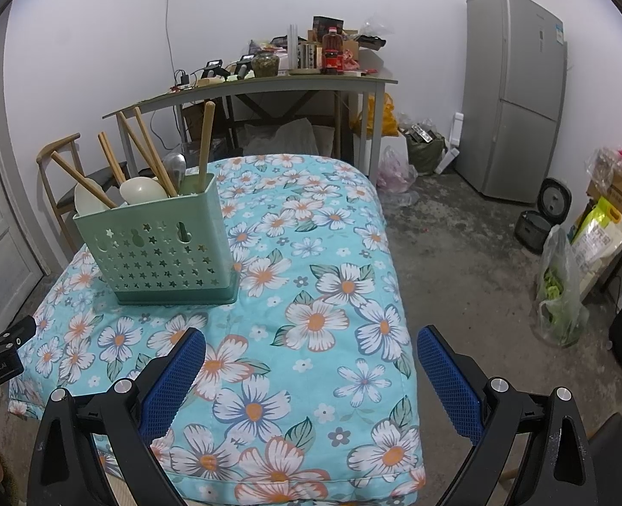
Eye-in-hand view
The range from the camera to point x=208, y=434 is 18.0 cm.
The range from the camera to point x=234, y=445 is 17.6 cm.
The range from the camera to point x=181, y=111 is 132.6 cm.
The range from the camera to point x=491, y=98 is 125.5 cm.
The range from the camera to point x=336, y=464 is 16.5 cm.
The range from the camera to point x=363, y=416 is 19.6 cm.
